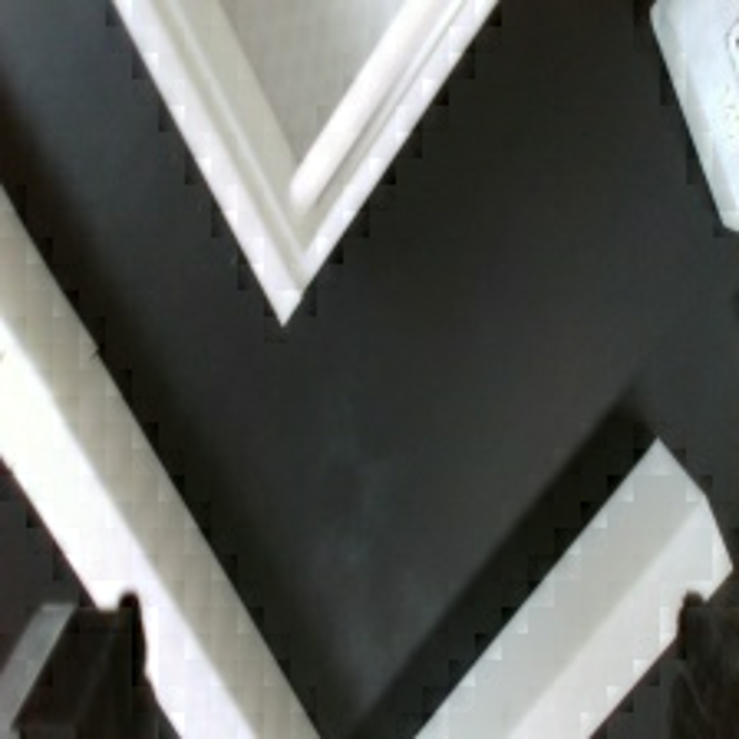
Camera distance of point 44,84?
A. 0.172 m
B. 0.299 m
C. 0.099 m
A.

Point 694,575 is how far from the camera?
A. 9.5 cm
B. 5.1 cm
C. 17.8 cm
C.

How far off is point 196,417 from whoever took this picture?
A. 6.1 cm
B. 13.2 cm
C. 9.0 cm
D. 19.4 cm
D.

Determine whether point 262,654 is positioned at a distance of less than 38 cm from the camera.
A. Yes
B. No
A.

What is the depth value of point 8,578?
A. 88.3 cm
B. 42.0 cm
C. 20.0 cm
C.

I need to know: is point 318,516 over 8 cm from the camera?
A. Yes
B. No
A.

